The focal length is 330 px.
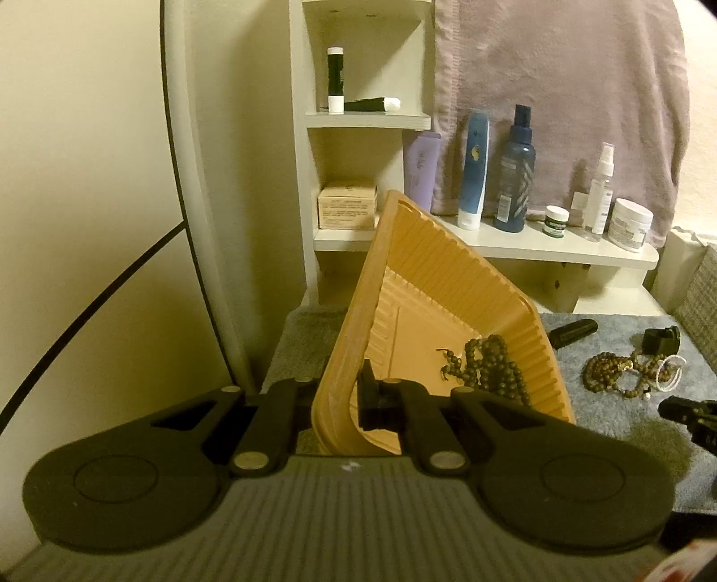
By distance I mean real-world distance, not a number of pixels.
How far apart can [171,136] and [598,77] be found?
1.770 ft

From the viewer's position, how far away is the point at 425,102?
0.338 m

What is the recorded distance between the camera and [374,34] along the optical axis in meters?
0.298

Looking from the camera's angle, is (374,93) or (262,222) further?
(262,222)

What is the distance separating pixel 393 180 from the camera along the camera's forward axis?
39.4 centimetres

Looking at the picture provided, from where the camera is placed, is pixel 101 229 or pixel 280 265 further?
pixel 280 265

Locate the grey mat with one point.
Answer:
(628, 430)

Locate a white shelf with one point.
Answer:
(556, 242)

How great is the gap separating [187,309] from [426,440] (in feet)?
1.375

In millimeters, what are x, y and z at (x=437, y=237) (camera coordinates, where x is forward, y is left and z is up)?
(303, -80, 47)

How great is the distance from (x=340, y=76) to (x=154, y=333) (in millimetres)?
347

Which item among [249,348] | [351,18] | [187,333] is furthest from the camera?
[249,348]

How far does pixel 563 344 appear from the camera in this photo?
0.322m

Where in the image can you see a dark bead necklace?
(493,372)

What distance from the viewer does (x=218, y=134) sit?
37.8 centimetres

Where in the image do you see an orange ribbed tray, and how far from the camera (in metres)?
(448, 278), 0.323 metres

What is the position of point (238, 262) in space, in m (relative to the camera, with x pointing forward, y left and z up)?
(0.481, 0.173, 0.037)

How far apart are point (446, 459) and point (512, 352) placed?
29.9 cm

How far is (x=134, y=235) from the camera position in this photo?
0.958 ft

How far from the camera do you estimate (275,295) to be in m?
0.514

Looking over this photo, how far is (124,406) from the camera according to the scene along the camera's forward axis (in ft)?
0.884
